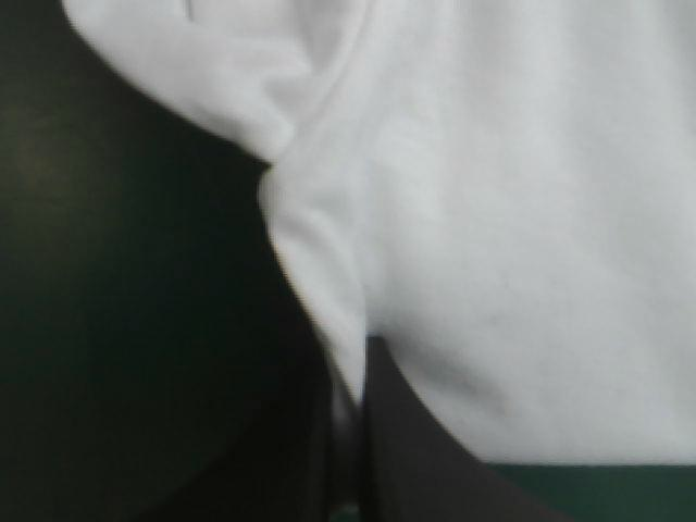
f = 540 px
Operator: Okay, the point at column 544, row 399 versus the point at column 228, row 165: which one's closer to the camera? Answer in a sentence.
Robot: That's the point at column 228, row 165.
Operator: Okay, the point at column 15, row 237 versus the point at column 592, row 346: which one's closer to the camera? Answer in a sentence.
Robot: That's the point at column 15, row 237.
Operator: how far away is the point at column 28, row 368 from the camera in this shot
Answer in a sentence.
Robot: It's about 108 millimeters away.
Operator: need distance the point at column 228, row 165 to the point at column 15, row 237
Answer in a sentence.
Robot: That's roughly 42 millimeters.
